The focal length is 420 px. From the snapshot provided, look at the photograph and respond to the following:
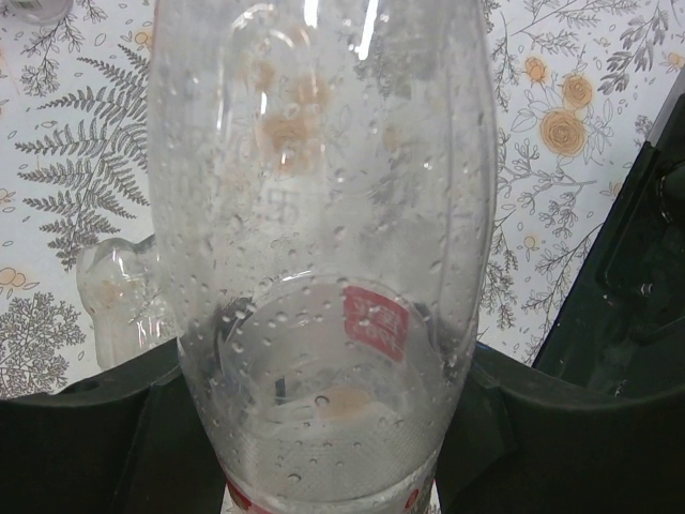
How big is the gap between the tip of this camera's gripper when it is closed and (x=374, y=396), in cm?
9.2

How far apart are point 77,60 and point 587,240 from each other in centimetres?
39.0

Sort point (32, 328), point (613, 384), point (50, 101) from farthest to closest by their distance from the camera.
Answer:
point (613, 384) > point (50, 101) > point (32, 328)

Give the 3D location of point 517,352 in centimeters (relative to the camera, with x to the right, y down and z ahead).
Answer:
(13.1, 6.5, 29.8)

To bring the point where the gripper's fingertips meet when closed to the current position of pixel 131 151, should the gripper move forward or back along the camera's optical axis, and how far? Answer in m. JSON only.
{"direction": "forward", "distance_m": 0.129}

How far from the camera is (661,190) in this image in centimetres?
32.6

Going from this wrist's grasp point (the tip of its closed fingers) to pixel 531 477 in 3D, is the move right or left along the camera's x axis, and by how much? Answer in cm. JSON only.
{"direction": "right", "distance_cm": 3.1}

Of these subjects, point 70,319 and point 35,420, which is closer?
point 35,420

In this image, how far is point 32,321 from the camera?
0.834 feet

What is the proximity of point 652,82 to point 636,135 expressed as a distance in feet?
0.174

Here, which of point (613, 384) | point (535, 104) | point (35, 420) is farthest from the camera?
point (535, 104)

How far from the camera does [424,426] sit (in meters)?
0.062

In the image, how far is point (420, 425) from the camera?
6.1 centimetres

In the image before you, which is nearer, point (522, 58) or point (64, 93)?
point (64, 93)

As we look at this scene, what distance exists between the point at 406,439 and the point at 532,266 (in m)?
0.286

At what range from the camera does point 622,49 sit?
35.2 cm

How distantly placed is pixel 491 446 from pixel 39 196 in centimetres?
29.8

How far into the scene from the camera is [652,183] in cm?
33.0

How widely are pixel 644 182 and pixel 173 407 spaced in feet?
1.268

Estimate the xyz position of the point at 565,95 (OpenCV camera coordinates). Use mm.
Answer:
(188, -134, 337)

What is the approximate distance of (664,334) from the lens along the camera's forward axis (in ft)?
1.040

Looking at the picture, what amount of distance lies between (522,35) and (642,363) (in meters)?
0.273

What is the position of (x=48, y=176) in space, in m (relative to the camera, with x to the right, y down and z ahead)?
(-0.184, -0.055, 0.268)

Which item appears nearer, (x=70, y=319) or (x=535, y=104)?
(x=70, y=319)

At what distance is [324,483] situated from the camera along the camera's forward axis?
0.186 ft

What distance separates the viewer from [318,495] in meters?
0.058

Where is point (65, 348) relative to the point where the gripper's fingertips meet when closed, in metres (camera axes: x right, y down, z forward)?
(-0.163, 0.036, 0.105)
